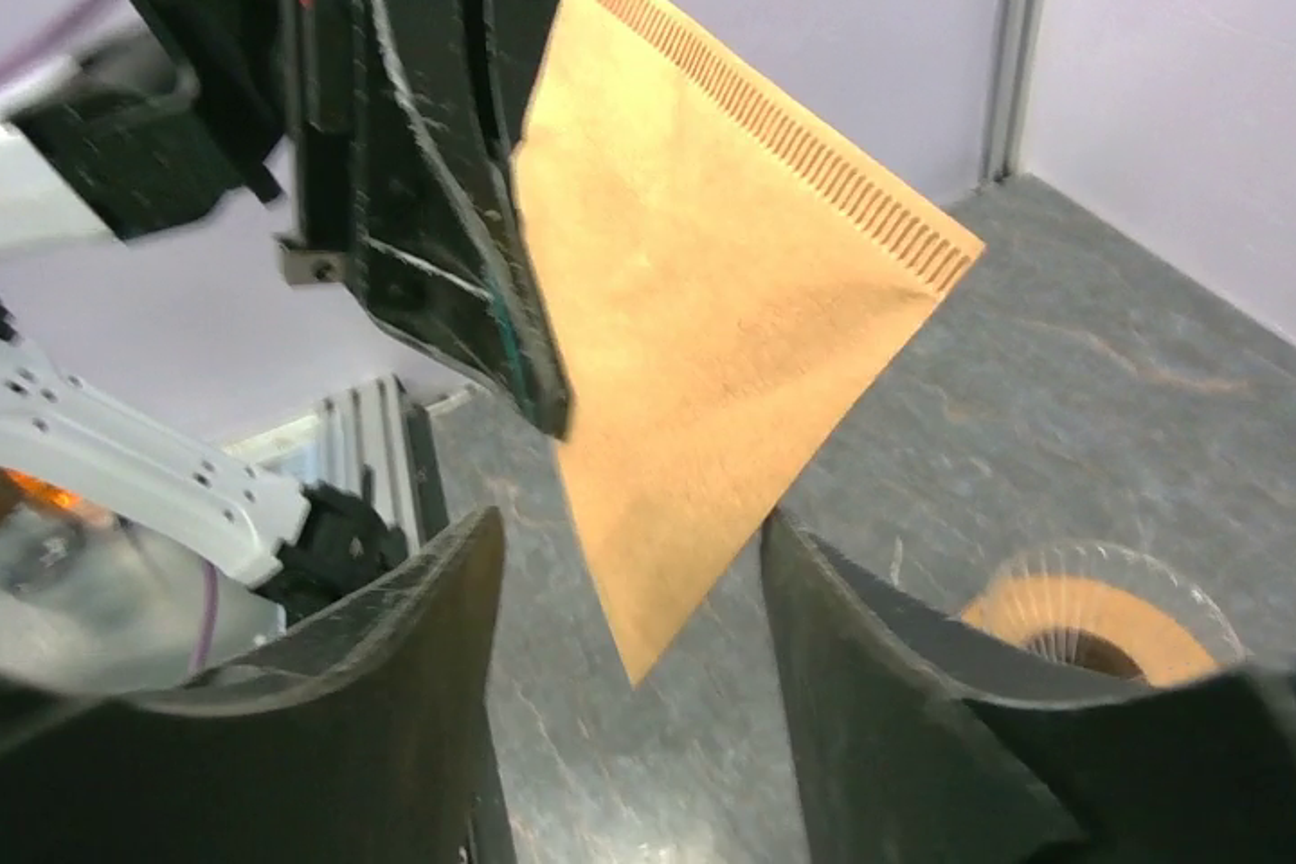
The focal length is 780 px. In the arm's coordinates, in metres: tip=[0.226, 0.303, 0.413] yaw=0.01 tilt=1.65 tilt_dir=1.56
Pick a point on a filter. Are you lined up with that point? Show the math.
Filter: at (1086, 603)
Going straight down, the gripper lands at: (650, 584)
Offset right in the image ≈ 0.178 m
Offset up in the image ≈ 0.107 m, ignoring height (the point only appears below the landing spot because of the viewpoint)
Image right, in the arm's axes = (cos(yaw), sin(yaw)) = (cos(0.01), sin(0.01)) = (1.000, 0.010)
Image up, in the arm's axes = (-sin(yaw), cos(yaw)) = (-0.010, 1.000)
Move = offset right * image right + offset up * image up = 0.178 * (1.000, 0.010) + 0.107 * (-0.010, 1.000) = (0.177, 0.109) m
Target = tip + move = (0.226, 0.303) + (0.177, 0.109) = (0.403, 0.412) m
Length of the move = sqrt(0.177^2 + 0.109^2) = 0.208 m
Lined up (within 0.02 m)? 0.208 >= 0.02, so no
